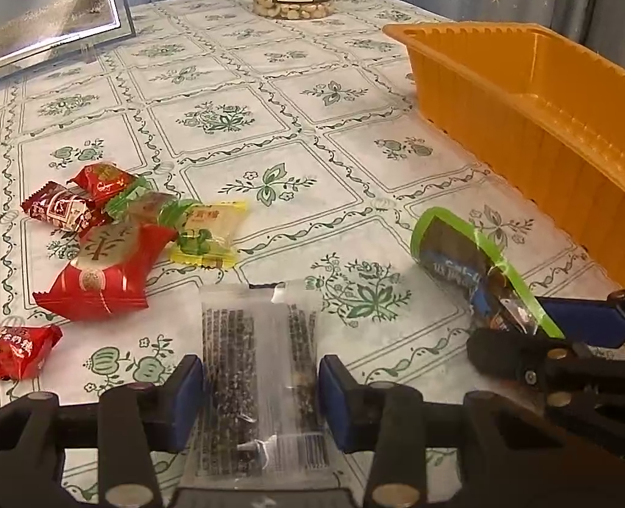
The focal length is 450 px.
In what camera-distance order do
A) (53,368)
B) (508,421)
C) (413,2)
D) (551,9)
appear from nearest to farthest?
(508,421), (53,368), (413,2), (551,9)

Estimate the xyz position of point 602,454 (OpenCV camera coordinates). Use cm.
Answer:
(5.4, 3.6, 6.4)

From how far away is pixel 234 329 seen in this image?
0.497 ft

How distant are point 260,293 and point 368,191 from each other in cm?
11.7

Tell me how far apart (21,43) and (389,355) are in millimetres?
434

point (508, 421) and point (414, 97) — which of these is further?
point (414, 97)

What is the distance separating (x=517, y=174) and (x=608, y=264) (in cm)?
7.9

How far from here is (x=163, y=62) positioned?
0.380m

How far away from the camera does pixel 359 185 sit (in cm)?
26.0

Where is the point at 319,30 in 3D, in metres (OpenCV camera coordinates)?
(0.012, -0.246, 0.461)

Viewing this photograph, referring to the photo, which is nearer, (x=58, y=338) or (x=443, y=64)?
(x=58, y=338)

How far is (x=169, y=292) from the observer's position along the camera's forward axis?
0.639ft

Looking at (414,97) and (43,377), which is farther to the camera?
(414,97)

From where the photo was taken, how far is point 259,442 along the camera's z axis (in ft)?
0.414

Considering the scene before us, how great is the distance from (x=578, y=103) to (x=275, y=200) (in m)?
0.308

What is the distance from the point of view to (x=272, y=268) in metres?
0.210

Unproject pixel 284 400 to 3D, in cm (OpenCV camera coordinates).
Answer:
(-0.8, 4.5, 13.6)

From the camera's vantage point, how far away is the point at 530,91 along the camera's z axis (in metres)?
0.384

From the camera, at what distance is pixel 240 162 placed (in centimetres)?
27.1

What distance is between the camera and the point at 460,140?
300 mm

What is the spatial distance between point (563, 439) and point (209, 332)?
4.48 inches

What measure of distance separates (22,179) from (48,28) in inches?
8.88

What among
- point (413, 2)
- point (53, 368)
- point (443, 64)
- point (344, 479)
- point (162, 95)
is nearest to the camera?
point (344, 479)
